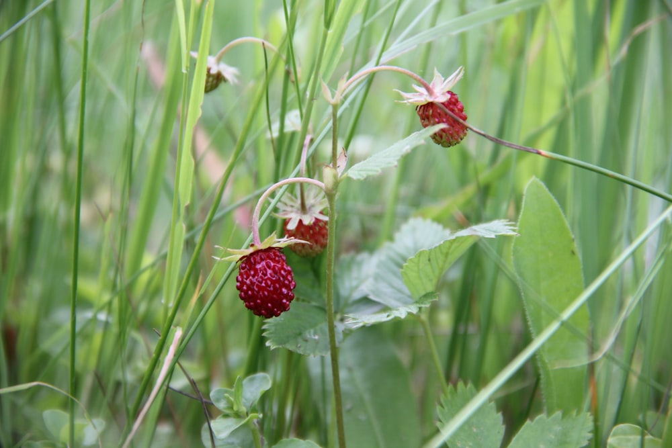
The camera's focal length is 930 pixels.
Prompt: How much is the distance from the strawberry calyx near (259, 247) to the wild strawberry near (437, 107)? I need it in centimetres. No need to be exact. Reply in plain English.
Response: The real-world distance between the strawberry calyx near (259, 247) and the wild strawberry near (437, 107) is approximately 5 centimeters.

Prompt: If you measured from the camera, would the drooping stem near (386, 68) or the leaf stem near (433, 352) be closer? Reply in plain English.
Response: Of the drooping stem near (386, 68) and the leaf stem near (433, 352), nearest the camera position is the drooping stem.

Prompt: Can you estimate how far the leaf stem near (433, 352) is from the drooping stem near (386, 68)? I need it in centimetres. No need to be exact. Reply in plain English.
Response: The straight-line distance between the drooping stem near (386, 68) and the leaf stem near (433, 352) is 7 centimeters.

